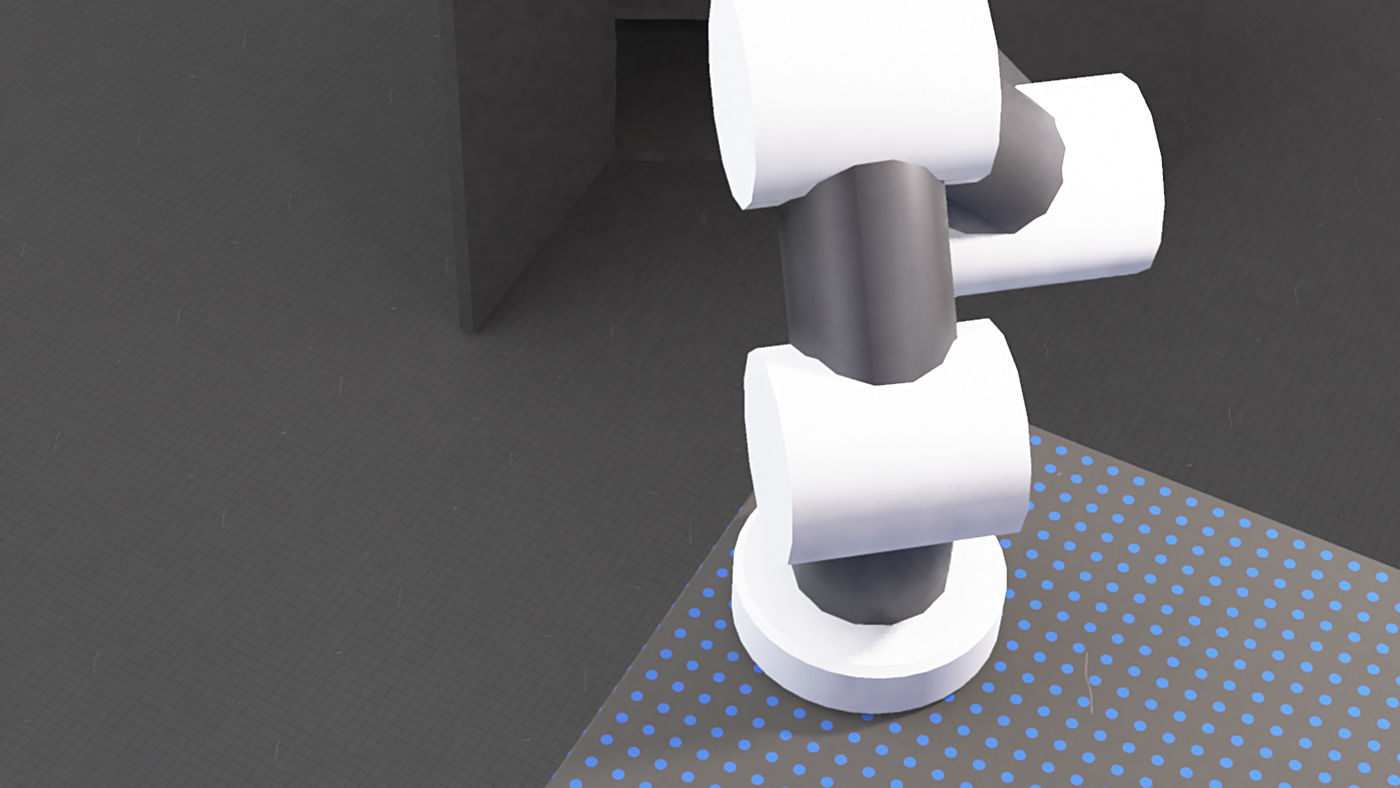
I want to know how far the spot at pixel [869, 241] is from the camera.
(a) 213 cm
(b) 109 cm

b

What distance separates the spot at pixel [1116, 244] from the camera?
(a) 253 cm
(b) 84 cm
(c) 122 cm
(d) 176 cm

c

What's the range from the camera to the spot at pixel [1052, 171]?
(a) 67 cm
(b) 119 cm
(c) 213 cm

b

